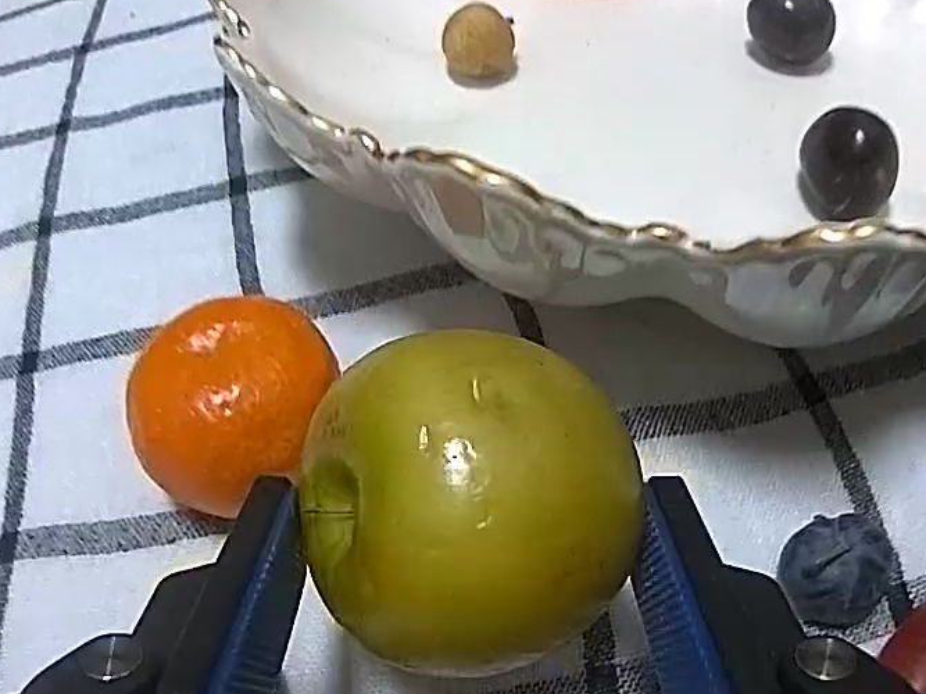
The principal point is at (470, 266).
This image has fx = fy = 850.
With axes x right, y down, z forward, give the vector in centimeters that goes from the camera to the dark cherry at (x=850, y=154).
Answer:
(9.5, -3.1, 19.3)
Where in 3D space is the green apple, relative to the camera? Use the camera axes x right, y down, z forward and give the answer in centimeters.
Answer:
(0.1, 2.5, 9.6)
